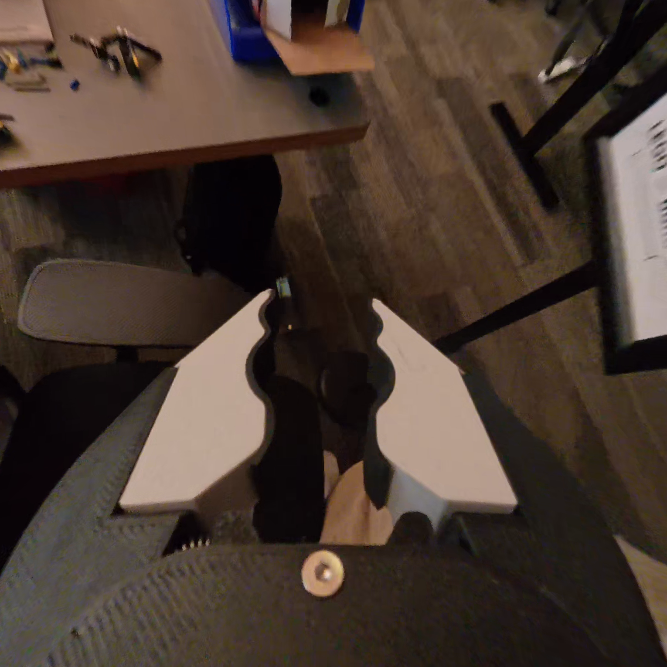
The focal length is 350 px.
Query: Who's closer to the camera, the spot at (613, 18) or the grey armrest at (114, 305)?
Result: grey armrest at (114, 305)
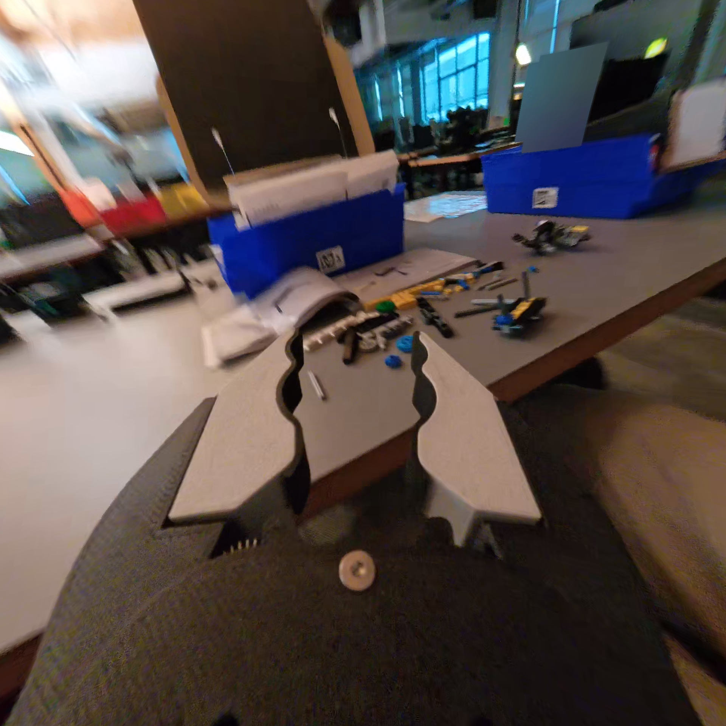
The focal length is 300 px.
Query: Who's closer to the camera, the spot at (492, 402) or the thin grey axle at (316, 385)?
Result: spot at (492, 402)
